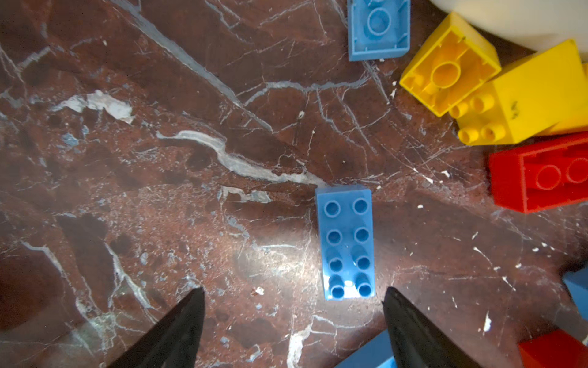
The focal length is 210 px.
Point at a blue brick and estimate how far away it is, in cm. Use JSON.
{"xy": [378, 19], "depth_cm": 11.6}
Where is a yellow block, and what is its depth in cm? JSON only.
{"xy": [454, 63], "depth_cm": 10.4}
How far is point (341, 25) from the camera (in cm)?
12.5
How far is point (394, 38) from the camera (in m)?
0.117
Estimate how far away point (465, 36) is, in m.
0.097
